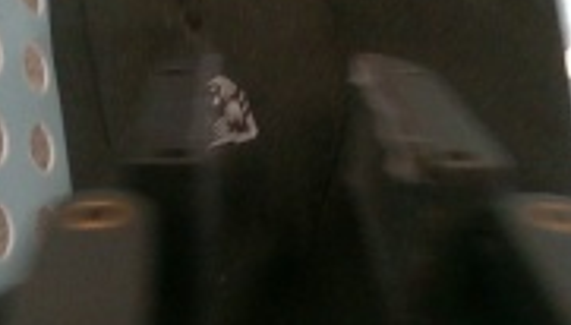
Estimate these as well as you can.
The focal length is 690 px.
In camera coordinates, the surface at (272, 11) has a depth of 0.132 metres.
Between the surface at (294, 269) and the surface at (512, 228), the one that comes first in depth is the surface at (512, 228).
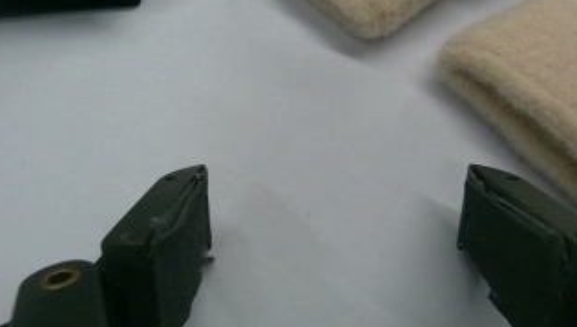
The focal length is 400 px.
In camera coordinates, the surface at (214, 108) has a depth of 0.132 metres.
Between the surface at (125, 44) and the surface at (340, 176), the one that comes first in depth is the surface at (340, 176).
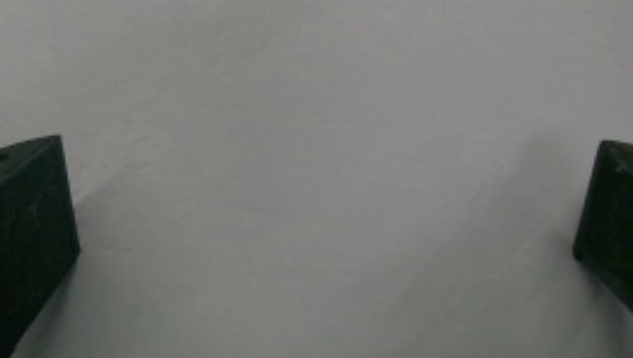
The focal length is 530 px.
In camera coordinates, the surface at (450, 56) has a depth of 0.119 metres.
